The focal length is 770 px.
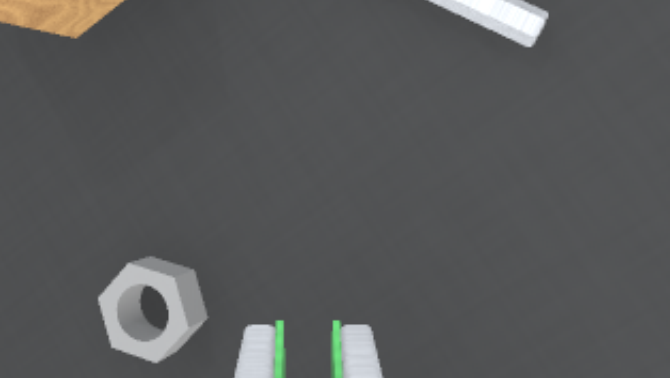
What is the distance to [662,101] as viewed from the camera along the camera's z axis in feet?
0.397

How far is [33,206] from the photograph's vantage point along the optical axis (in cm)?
15.1

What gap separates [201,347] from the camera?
14.4cm

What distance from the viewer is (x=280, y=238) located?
0.454 feet

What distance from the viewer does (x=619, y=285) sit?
4.89 inches

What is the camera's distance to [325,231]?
136 millimetres

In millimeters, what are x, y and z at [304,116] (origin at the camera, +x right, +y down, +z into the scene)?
(-6, -13, 136)

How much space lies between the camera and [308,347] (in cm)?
13.8

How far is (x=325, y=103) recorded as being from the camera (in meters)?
0.135

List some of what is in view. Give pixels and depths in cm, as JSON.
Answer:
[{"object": "nut", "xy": [131, 315], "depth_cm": 14.3}]
